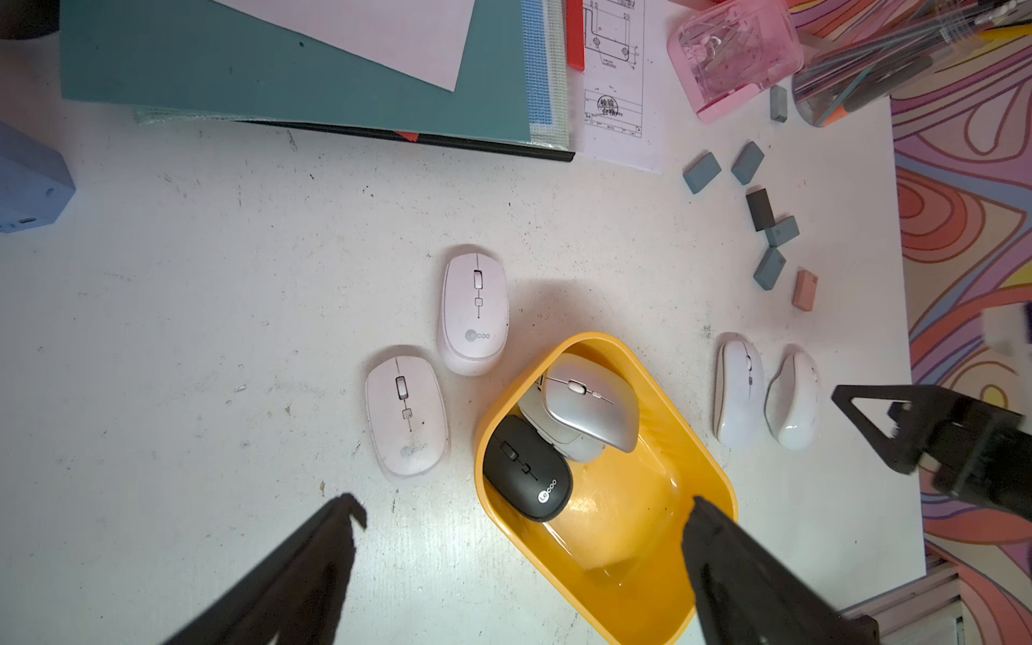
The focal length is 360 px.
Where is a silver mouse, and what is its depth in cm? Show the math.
Location: (592, 402)
Endpoints: (578, 431), (608, 369)
Span in pixels = √((608 - 578)² + (431 - 369)²) = 69 px
Actual span ≈ 5.6 cm
Distance = focal length · actual span / span in pixels = 360 · 5.6 / 69 = 29.2 cm
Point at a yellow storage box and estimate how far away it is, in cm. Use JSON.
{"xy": [630, 536], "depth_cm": 36.5}
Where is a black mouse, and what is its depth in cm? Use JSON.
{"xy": [527, 468], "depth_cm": 30.8}
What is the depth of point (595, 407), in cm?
30.1
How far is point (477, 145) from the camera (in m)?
0.328
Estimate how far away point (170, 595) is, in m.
0.251
